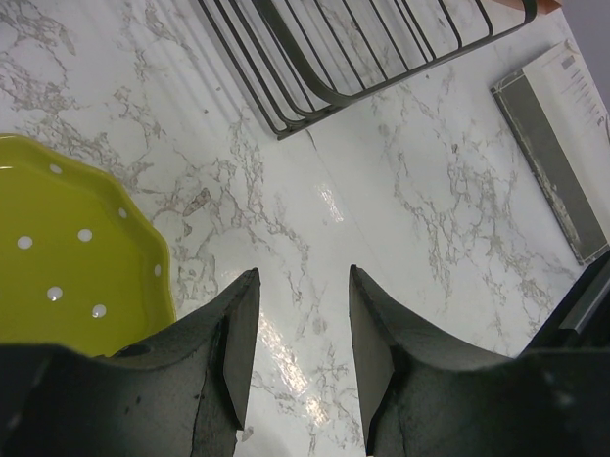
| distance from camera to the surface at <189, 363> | 7 cm |
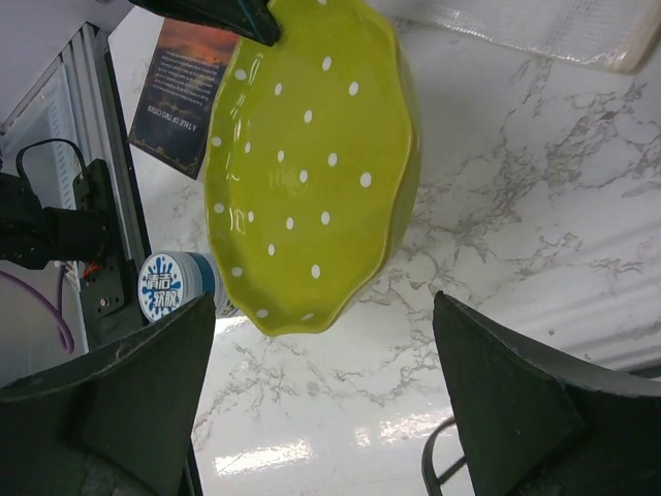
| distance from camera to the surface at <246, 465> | 38 cm |
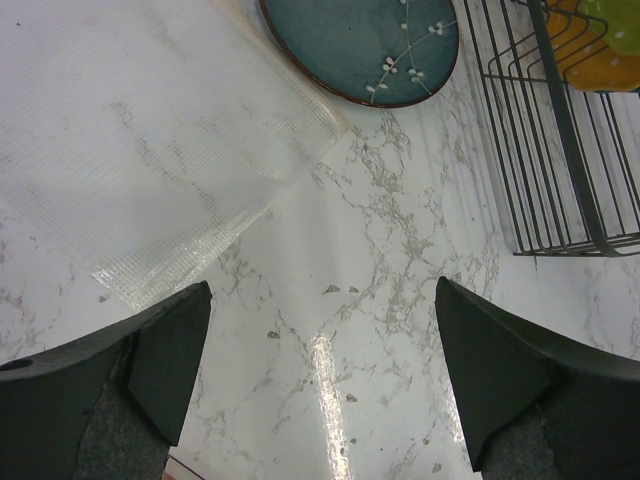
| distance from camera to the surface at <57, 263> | 27 cm |
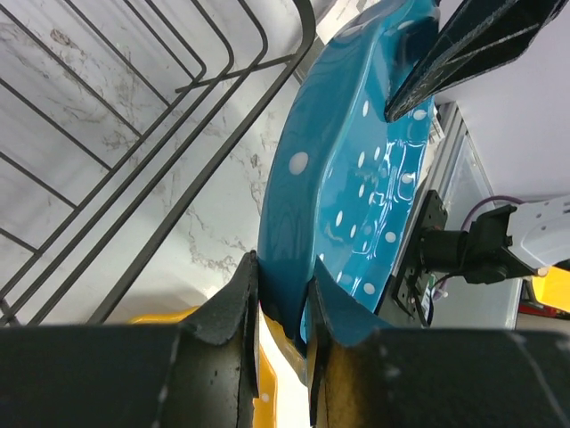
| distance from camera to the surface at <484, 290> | 76 cm |
